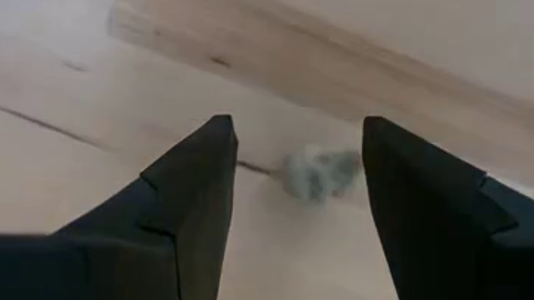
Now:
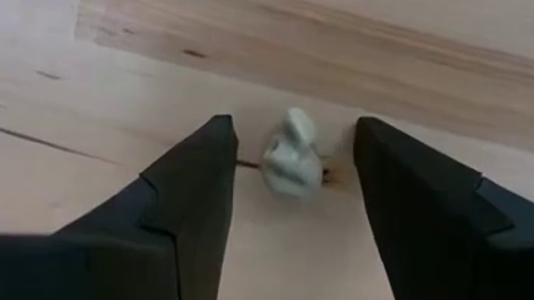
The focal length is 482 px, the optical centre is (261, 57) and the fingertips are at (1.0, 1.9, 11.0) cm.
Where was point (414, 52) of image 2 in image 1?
[421, 83]
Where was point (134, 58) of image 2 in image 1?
[160, 59]
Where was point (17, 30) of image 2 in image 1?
[44, 19]
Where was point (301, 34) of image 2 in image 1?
[323, 56]
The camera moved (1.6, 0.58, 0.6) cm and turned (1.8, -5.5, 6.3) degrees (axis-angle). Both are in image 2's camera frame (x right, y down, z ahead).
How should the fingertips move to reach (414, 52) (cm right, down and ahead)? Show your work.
Same point in image 1: (421, 83)
Lens distortion: small
With the camera's turn undone = (421, 83) rotated by (-1.8, 5.5, -6.3) degrees = (477, 78)
Disparity in x = 477 - 414 = 63 px
Pixels from centre = 477 - 261 = 216 px
Depth = (focal length * move right - pixels from centre * move ahead) / disparity = (482 * 1.6 - 216 * 0.6) / 63 = (771.2 - 129.6) / 63 = 641.6 / 63 = 10.2 cm
Right of the camera = (x - centre x) * depth / focal length = (414 - 261) * 10.2 / 482 = 3.2 cm
Down from the camera = (y - centre y) * depth / focal length = (52 - 57) * 10.2 / 482 = -0.1 cm
From the fingertips = (right, down, depth) - fingertips = (3.2, -0.1, 10.2) - (1.0, 1.9, 11.0) = (2.2, -2.0, -0.8) cm
Between the fingers? no
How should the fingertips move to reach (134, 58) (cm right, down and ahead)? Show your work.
Same point in image 1: (160, 59)
Lens distortion: small
With the camera's turn undone = (160, 59) rotated by (-1.8, 5.5, -6.3) degrees = (209, 82)
Disparity in x = 209 - 134 = 75 px
Pixels from centre = 209 - 261 = -52 px
Depth = (focal length * move right - pixels from centre * move ahead) / disparity = (482 * 1.6 - (-52) * 0.6) / 75 = (771.2 - (-31.2)) / 75 = 802.4 / 75 = 10.7 cm
Right of the camera = (x - centre x) * depth / focal length = (134 - 261) * 10.7 / 482 = -2.8 cm
Down from the camera = (y - centre y) * depth / focal length = (58 - 57) * 10.7 / 482 = 0.0 cm
From the fingertips = (right, down, depth) - fingertips = (-2.8, 0.0, 10.7) - (1.0, 1.9, 11.0) = (-3.8, -1.9, -0.3) cm
Between the fingers? no
